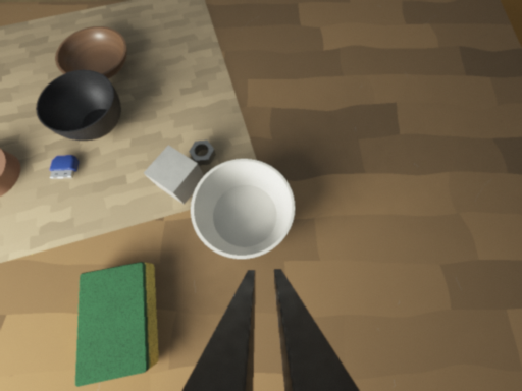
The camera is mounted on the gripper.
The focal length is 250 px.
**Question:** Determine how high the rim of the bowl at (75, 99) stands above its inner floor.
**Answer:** 42 mm

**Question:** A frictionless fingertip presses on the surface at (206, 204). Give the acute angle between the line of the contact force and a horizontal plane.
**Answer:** 20°

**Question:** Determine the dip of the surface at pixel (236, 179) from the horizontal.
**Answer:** 69°

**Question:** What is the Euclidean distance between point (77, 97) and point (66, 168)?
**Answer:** 94 mm

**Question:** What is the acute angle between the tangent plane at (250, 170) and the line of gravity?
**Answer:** 18°

